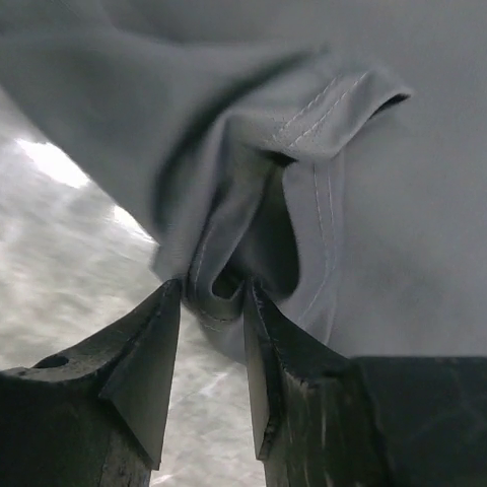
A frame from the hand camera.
1. What's the spacing between the jaw tips and the grey cloth at pixel 244,126 (cm)? Answer in JSON.
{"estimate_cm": 6.0}
